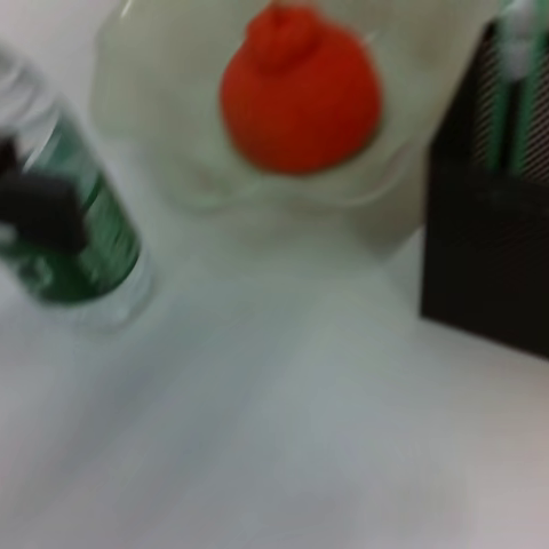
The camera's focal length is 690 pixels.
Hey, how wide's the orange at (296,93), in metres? 0.080 metres.
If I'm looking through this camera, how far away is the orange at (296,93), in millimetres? 335 millimetres.
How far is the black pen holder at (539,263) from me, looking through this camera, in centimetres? 24.4 centimetres.
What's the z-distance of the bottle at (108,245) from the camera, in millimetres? 296 millimetres.
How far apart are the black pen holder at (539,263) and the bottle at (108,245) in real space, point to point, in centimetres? 17.2 centimetres.
